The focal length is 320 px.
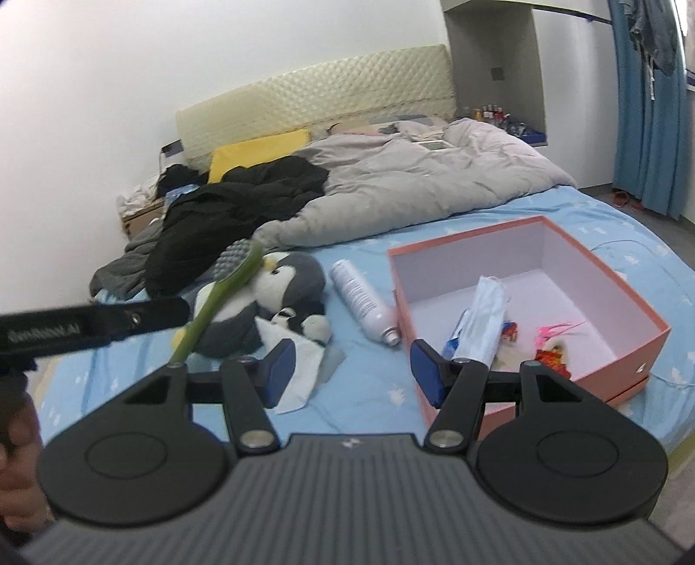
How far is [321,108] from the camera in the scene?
1.834 meters

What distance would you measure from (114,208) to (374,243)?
6.007ft

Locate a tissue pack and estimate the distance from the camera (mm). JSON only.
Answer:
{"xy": [481, 321], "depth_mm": 414}

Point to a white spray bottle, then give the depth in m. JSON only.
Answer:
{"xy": [360, 300], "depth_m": 0.554}

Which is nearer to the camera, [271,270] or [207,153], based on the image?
[271,270]

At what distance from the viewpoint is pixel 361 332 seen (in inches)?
21.82

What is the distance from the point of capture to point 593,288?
0.403 m

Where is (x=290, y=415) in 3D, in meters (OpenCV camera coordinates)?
(-0.092, 0.213, 0.431)

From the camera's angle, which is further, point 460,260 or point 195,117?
point 195,117

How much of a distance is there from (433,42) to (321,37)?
730 mm

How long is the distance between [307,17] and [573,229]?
194.7 centimetres

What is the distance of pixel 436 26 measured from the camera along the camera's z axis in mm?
1632

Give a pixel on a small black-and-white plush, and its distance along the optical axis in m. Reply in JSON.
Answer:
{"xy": [304, 321], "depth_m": 0.548}

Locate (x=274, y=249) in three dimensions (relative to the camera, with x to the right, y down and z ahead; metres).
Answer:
(-0.200, -0.051, 0.802)

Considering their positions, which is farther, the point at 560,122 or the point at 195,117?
the point at 195,117

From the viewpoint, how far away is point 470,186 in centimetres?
81.4

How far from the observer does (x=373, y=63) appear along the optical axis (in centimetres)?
170.6

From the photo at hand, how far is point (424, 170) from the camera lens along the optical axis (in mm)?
974

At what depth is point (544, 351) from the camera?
37.3cm

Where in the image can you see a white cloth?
(299, 370)

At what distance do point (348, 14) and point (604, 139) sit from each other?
1.920m

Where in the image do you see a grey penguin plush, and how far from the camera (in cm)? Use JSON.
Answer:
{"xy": [295, 278], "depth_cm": 58.7}

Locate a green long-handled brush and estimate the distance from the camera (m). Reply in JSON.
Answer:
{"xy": [217, 300], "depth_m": 0.546}
